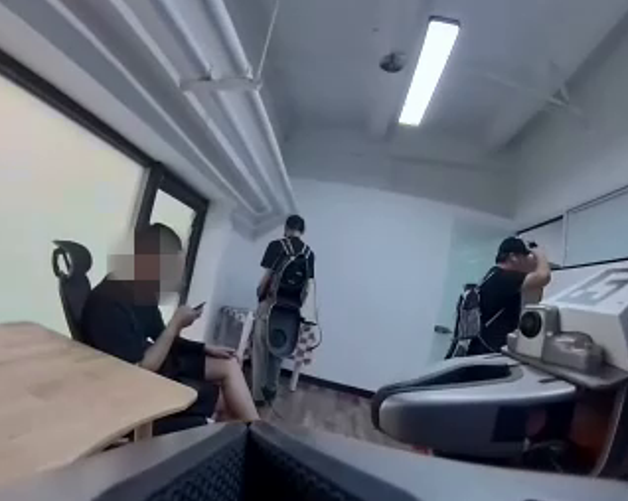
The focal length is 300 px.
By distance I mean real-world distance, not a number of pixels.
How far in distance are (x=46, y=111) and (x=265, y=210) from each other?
2715 millimetres

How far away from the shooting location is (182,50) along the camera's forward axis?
3.411 ft

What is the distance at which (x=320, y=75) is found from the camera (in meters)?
2.917

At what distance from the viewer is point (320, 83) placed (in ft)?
9.981

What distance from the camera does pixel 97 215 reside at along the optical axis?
1.434 meters

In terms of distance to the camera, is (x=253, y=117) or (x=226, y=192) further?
(x=226, y=192)

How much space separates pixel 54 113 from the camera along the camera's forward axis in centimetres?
101.5

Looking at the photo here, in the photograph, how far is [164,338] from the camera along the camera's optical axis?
959 mm

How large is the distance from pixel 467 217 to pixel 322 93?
220.4 cm

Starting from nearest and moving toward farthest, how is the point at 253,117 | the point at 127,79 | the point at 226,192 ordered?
1. the point at 127,79
2. the point at 253,117
3. the point at 226,192

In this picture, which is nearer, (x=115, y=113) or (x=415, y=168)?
(x=115, y=113)

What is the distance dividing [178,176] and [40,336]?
1.649 meters

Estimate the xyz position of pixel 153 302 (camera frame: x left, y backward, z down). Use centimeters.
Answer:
(62.8, -104.4, 20.3)

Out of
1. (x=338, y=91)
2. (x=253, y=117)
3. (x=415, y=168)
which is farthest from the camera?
(x=415, y=168)

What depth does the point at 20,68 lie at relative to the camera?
2.456 ft

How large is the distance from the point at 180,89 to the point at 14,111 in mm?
784

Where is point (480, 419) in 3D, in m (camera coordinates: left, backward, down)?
(-0.075, -0.114, 0.070)

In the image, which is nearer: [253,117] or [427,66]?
[253,117]

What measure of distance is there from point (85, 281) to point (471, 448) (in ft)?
4.084

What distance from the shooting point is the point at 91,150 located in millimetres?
1307

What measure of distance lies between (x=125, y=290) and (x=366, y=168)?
3.281 metres

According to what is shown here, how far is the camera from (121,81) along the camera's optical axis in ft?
3.486

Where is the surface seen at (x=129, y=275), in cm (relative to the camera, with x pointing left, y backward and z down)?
(69.3, -98.2, 8.6)
